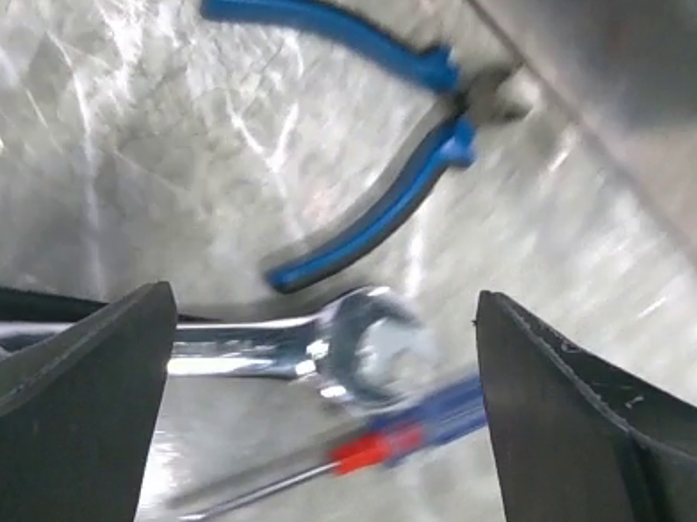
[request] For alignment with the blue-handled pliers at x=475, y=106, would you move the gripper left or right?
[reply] For the blue-handled pliers at x=475, y=106, it's right.
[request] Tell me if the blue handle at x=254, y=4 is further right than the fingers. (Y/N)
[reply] N
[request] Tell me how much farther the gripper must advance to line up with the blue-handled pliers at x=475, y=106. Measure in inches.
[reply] The blue-handled pliers at x=475, y=106: 6.1 in.
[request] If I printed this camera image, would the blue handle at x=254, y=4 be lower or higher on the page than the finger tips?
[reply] In the camera image, the blue handle at x=254, y=4 appears higher than the finger tips.
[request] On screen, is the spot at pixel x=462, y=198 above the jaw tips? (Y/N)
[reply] Y.
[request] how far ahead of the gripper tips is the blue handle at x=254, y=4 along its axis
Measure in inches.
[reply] Approx. 5.8 in.
